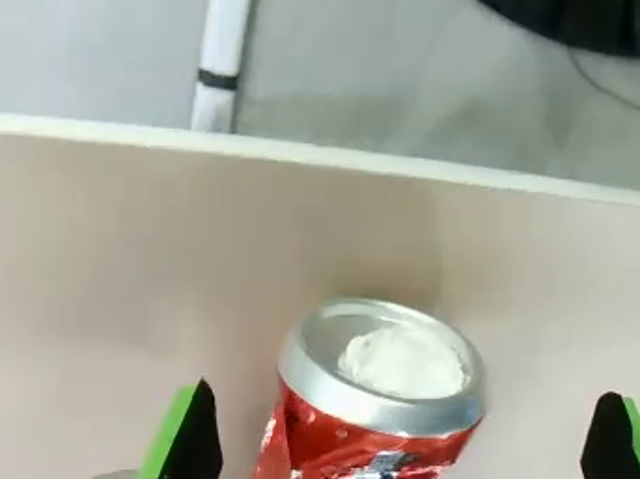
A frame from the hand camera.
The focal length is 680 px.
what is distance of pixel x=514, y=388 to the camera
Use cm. 19.2 centimeters
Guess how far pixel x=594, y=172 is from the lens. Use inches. 42.1 inches
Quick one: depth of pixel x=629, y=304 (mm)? 183 millimeters
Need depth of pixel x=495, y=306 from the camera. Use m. 0.180 meters
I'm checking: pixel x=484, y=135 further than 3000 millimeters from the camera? no
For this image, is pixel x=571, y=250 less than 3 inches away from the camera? no
